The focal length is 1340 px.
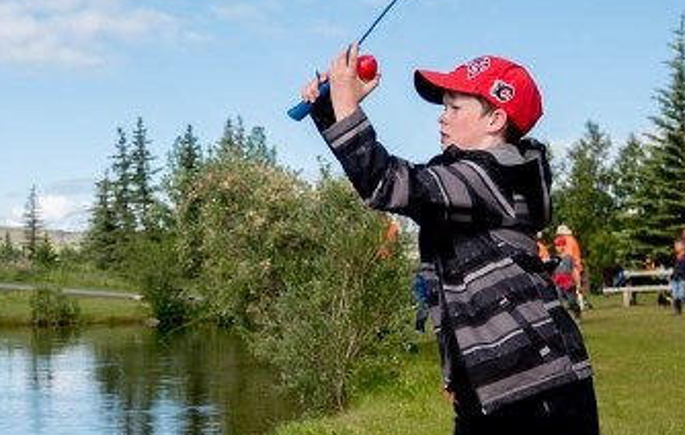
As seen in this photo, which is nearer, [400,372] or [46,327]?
[400,372]

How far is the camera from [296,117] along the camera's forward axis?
5.11 meters

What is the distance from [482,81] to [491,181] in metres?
0.48

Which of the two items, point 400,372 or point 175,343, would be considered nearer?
point 400,372

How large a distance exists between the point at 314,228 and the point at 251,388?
6448mm

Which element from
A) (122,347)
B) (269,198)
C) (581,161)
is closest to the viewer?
(269,198)

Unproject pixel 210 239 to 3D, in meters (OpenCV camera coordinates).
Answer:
(-2.50, 0.41, 25.19)

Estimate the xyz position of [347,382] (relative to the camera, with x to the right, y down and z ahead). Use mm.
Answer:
(66, 2333, 18976)

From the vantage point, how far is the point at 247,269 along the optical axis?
2353cm

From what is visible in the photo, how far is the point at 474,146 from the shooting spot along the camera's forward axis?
17.5 feet

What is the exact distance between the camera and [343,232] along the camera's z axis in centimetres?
1854

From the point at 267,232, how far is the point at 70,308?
26.0m

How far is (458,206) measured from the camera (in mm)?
4950

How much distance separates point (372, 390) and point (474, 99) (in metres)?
13.9

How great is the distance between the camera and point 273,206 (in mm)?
24104

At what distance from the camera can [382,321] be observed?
19.1 m

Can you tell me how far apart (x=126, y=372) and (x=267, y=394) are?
6544 millimetres

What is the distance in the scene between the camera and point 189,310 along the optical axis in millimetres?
46231

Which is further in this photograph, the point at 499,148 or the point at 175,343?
the point at 175,343

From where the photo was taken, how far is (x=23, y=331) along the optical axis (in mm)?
45720

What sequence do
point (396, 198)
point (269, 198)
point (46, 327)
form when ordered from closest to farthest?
point (396, 198)
point (269, 198)
point (46, 327)

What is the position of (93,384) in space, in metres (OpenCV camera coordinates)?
(-4.97, 3.33, 26.42)

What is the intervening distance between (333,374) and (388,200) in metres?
13.7
